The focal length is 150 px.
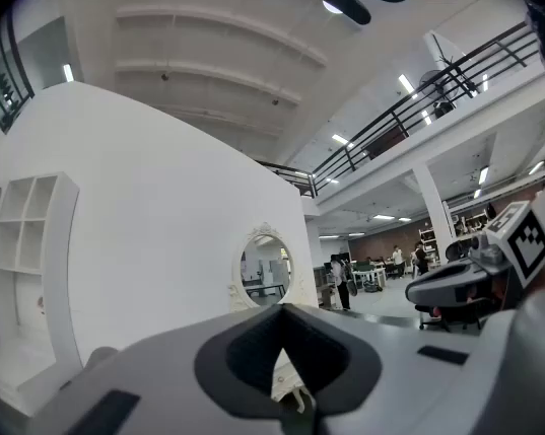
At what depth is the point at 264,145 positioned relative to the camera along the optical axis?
5.61 meters

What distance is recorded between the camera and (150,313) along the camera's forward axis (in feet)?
2.40

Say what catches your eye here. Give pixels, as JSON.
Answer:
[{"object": "mirror", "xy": [265, 270]}]

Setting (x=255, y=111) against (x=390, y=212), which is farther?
(x=390, y=212)

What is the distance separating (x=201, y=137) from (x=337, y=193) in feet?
10.51

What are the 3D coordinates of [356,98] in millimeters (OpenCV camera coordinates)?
(2238, -3301, 3341)

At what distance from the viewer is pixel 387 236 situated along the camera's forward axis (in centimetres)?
613.0

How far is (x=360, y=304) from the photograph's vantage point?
3.89 meters

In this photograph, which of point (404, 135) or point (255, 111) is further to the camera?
point (255, 111)

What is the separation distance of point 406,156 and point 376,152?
101.5cm

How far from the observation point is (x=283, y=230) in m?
1.36

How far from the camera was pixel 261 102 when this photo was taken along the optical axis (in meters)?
4.02

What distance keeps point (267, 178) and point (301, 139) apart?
12.935 ft

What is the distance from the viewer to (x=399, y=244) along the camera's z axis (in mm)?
5785

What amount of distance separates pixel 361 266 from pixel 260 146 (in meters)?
6.47

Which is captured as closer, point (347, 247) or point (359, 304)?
point (359, 304)

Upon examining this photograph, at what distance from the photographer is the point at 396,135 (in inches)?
96.90

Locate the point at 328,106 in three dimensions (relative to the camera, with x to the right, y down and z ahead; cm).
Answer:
(147.3, -303.9, 359.2)
